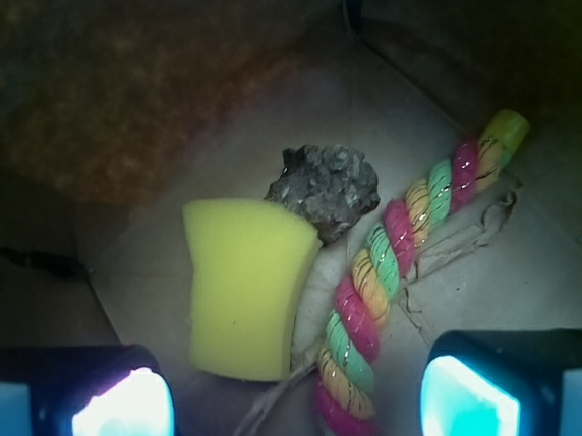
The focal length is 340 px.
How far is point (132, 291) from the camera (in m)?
0.13
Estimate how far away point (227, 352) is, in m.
0.10
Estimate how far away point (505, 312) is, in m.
0.12
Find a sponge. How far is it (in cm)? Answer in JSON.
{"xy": [254, 249], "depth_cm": 10.6}
